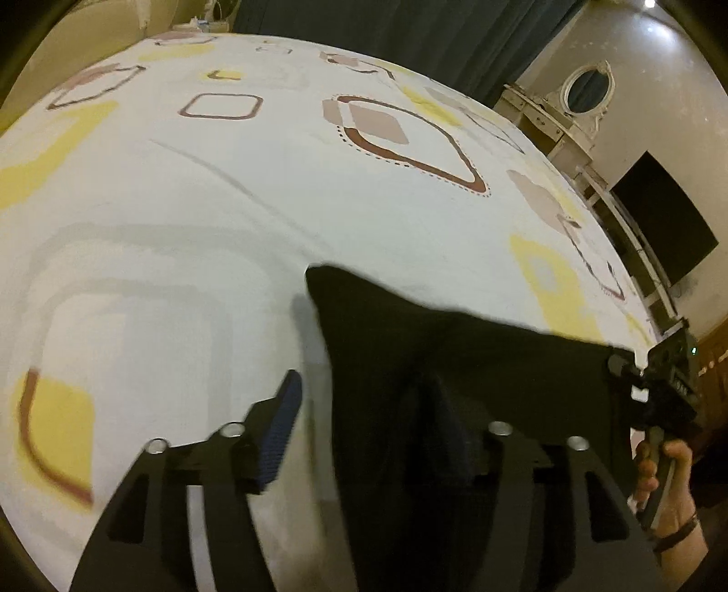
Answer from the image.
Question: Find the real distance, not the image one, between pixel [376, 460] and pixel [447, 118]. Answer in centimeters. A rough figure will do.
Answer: about 72 centimeters

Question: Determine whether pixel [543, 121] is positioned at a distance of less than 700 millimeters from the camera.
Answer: no

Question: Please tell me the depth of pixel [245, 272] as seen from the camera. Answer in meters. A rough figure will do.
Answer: about 0.16 meters

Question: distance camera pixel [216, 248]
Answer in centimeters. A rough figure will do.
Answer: about 16 centimeters

